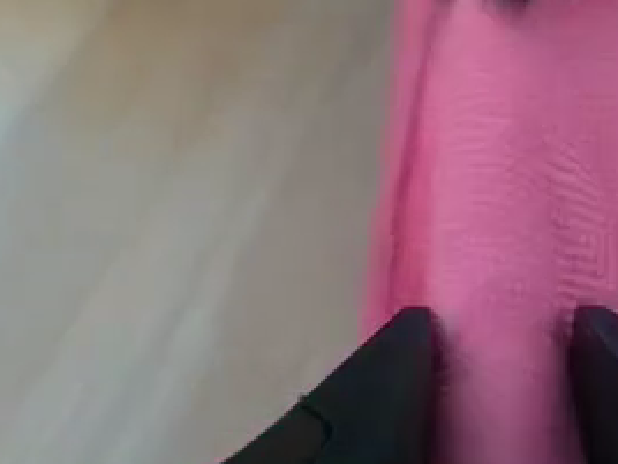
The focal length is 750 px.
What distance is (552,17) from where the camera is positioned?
0.407 ft

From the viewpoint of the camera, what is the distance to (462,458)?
9.6 centimetres

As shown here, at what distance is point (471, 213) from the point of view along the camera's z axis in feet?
0.359

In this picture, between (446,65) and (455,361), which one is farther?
(446,65)

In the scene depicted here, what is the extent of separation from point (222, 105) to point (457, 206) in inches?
3.25

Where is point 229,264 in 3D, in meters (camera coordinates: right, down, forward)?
(-0.015, 0.006, 0.156)

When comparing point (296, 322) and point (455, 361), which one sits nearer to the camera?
point (455, 361)

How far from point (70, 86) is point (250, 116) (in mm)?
48

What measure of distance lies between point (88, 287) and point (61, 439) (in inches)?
1.21

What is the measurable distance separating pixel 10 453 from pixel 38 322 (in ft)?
0.085

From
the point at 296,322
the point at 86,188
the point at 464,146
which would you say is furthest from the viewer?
the point at 86,188

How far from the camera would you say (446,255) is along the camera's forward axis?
0.108 metres

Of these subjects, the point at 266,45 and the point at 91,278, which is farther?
the point at 266,45

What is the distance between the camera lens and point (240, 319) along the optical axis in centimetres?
14.9

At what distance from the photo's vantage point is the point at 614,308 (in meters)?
0.105

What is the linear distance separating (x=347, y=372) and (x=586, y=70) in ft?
0.234

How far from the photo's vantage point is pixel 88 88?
0.190 metres

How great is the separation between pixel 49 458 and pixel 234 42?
0.329 ft

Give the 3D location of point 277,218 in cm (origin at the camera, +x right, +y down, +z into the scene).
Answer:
(-0.6, -0.3, 15.8)

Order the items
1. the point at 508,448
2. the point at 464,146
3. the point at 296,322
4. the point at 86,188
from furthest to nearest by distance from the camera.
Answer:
1. the point at 86,188
2. the point at 296,322
3. the point at 464,146
4. the point at 508,448

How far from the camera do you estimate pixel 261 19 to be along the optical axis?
0.188m

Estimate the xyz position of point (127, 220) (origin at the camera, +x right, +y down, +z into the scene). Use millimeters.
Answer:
(-37, -3, 168)

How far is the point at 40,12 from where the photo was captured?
8.20 inches
